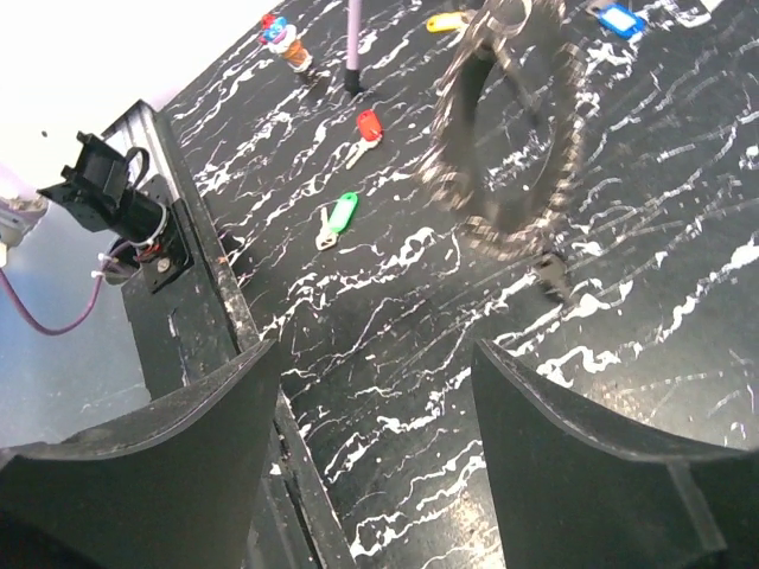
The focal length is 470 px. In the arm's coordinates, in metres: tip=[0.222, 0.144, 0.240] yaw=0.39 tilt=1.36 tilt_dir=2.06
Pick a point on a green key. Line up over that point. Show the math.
Green key: at (340, 217)
Where the gripper would land: (508, 450)
Offset right in the image ~ -0.142 m
Offset up in the image ~ 0.239 m
Image right, in the arm's axes = (cos(yaw), sin(yaw)) = (cos(0.39), sin(0.39)) = (0.925, 0.380)
Image up, in the arm's axes = (-sin(yaw), cos(yaw)) = (-0.380, 0.925)
Move = offset right * image right + offset up * image up = -0.142 * (0.925, 0.380) + 0.239 * (-0.380, 0.925) = (-0.222, 0.167) m
New position = tip + move = (0.222, 0.144) + (-0.222, 0.167) = (0.000, 0.311) m
Length of the move = sqrt((-0.222)**2 + 0.167**2) = 0.278 m
Lined up already (within 0.02 m)? 0.278 >= 0.02, so no
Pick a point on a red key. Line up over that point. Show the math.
Red key: at (368, 128)
Where the gripper would land: (508, 450)
Offset right in the image ~ -0.109 m
Offset up in the image ~ 0.348 m
Image right, in the arm's axes = (cos(yaw), sin(yaw)) = (cos(0.39), sin(0.39)) = (0.925, 0.380)
Image up, in the arm's axes = (-sin(yaw), cos(yaw)) = (-0.380, 0.925)
Move = offset right * image right + offset up * image up = -0.109 * (0.925, 0.380) + 0.348 * (-0.380, 0.925) = (-0.233, 0.280) m
New position = tip + move = (0.222, 0.144) + (-0.233, 0.280) = (-0.011, 0.424) m
Length of the move = sqrt((-0.233)**2 + 0.280**2) = 0.364 m
Lined up already (within 0.02 m)? 0.364 >= 0.02, so no
